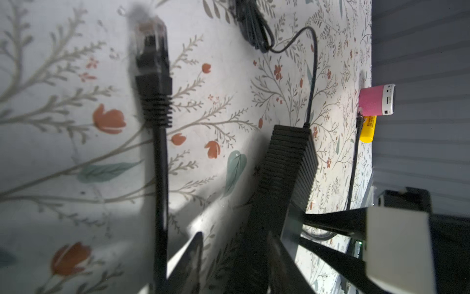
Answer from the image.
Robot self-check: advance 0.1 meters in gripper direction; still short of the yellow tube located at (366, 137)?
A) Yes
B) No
A
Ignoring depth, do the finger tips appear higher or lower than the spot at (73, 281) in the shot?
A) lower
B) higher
B
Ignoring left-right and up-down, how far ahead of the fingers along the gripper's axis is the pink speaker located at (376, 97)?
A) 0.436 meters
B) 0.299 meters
B
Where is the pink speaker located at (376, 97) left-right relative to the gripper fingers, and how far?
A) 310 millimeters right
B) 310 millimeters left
A
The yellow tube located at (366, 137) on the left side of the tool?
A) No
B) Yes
A
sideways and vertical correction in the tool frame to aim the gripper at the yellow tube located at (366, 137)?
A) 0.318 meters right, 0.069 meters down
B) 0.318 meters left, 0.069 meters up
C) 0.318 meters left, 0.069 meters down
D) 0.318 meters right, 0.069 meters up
A
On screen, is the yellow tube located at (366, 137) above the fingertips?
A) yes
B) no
A
